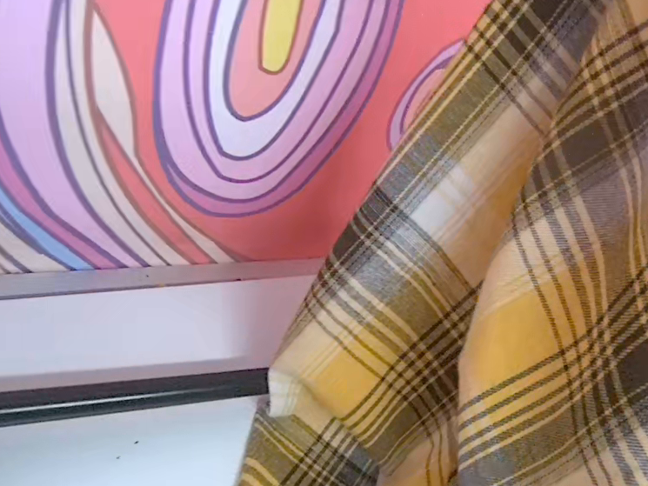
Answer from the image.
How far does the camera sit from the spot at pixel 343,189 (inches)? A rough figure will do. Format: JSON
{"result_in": 24}
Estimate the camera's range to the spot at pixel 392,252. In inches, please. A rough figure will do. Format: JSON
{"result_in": 13}
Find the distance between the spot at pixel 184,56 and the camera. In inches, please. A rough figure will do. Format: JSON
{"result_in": 18}
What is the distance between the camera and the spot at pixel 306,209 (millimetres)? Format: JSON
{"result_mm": 609}
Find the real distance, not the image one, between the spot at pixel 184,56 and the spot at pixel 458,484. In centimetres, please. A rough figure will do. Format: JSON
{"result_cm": 33}
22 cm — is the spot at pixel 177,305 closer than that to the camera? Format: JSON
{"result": false}
